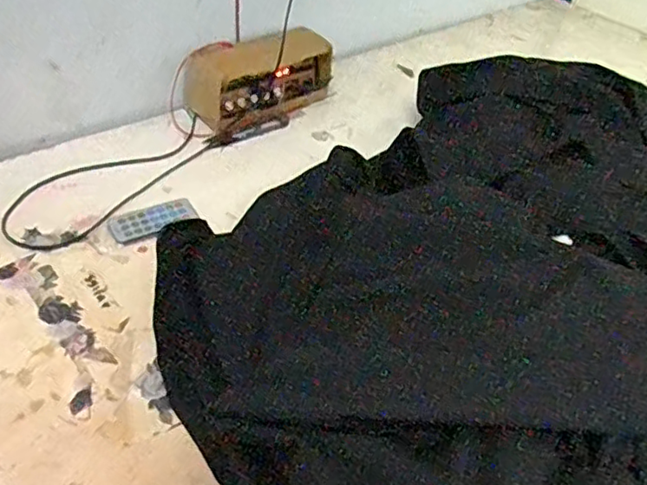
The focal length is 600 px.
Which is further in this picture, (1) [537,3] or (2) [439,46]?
(1) [537,3]

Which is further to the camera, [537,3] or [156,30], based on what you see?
[537,3]

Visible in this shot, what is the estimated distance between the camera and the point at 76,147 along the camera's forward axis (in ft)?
2.261

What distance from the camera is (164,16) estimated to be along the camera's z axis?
0.703 meters

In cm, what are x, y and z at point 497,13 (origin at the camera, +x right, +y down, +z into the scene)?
(31.2, -41.2, 107.6)

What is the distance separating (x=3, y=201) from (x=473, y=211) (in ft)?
1.523

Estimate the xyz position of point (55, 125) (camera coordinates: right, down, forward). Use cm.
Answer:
(-30.6, -13.4, 68.5)

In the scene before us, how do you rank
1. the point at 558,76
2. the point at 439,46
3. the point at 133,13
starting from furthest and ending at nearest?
the point at 439,46, the point at 558,76, the point at 133,13

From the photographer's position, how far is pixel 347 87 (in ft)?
2.762

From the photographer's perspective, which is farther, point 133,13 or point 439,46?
point 439,46

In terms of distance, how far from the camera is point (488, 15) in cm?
107.0

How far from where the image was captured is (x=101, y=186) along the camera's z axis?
0.635 meters

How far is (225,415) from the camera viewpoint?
43.9 centimetres

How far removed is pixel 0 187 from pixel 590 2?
1060 millimetres

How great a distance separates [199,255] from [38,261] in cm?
15.9

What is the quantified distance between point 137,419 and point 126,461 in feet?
0.112

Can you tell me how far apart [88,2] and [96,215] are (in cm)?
22.8

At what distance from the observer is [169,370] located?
0.481 m

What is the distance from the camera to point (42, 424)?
1.470 ft

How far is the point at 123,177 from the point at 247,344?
288 mm

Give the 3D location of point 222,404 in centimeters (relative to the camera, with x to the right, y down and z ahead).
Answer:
(-7.5, 12.0, 44.3)

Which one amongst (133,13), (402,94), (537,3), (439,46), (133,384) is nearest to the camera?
(133,384)

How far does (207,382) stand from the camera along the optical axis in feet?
1.510
